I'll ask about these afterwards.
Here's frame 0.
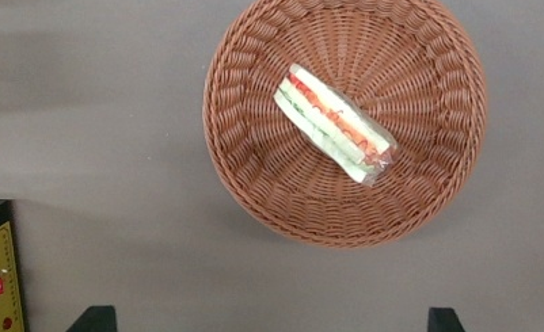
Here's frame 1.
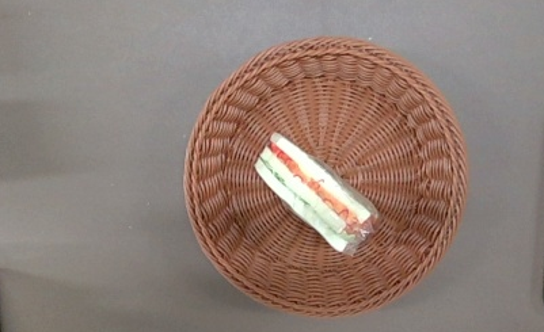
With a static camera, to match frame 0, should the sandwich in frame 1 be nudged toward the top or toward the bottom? toward the top
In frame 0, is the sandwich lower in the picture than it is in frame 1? no
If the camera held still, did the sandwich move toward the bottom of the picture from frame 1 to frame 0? no
